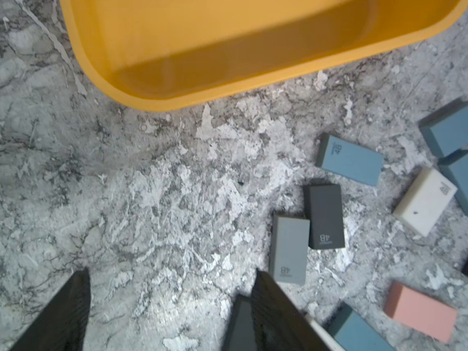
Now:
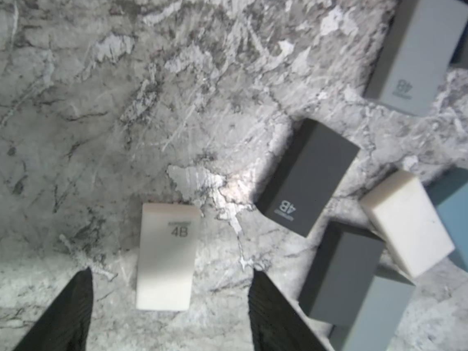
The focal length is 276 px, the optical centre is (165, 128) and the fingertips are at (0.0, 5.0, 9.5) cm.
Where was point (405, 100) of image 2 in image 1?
[288, 277]
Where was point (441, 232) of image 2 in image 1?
out of view
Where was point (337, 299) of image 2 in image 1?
out of view
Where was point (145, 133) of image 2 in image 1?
[146, 322]
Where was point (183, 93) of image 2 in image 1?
[164, 295]
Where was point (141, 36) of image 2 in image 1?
[136, 269]
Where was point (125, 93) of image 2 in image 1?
[132, 301]
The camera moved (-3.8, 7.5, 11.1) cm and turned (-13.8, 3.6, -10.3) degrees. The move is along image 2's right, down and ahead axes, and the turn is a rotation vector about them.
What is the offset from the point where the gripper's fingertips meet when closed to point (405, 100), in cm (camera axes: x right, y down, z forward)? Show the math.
In image 1: (288, 277)
Lens distortion: small
Without the rotation = (288, 277) rotated by (13.8, -3.6, 10.3) degrees = (238, 213)
Disparity in x = 238 - 405 = -167 px
Pixels from centre = 238 - 165 = 73 px
Depth = (focal length * move right - pixels from centre * move ahead) / disparity = (276 * (-3.8) - 73 * 11.1) / (-167) = (-1048.8 - 810.3) / (-167) = -1859.1 / (-167) = 11.1 cm
Right of the camera = (x - centre x) * depth / focal length = (405 - 165) * 11.1 / 276 = 9.7 cm
Down from the camera = (y - centre y) * depth / focal length = (100 - 128) * 11.1 / 276 = -1.1 cm
Offset = (right, down, depth) - fingertips = (9.7, -1.1, 11.1) - (0.0, 5.0, 9.5) = (9.7, -6.1, 1.6) cm
Between the fingers? no
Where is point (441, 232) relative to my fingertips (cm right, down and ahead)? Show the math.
In image 1: out of view, so can't triangulate
Depth ≈ 12.9 cm
Right of the camera ≈ 12.9 cm
Down from the camera ≈ 4.5 cm
Offset = (right, down, depth) - fingertips = (12.9, 4.5, 12.9) - (0.0, 5.0, 9.5) = (12.9, -0.5, 3.4) cm
Between the fingers? no
